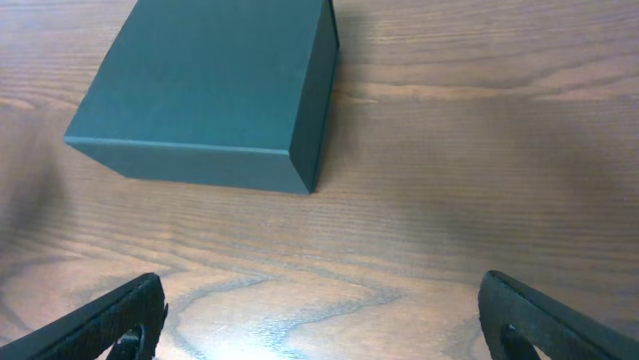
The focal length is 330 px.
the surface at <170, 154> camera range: 0.257 meters.
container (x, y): <214, 84>
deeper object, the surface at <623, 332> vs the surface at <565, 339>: The surface at <623, 332>.
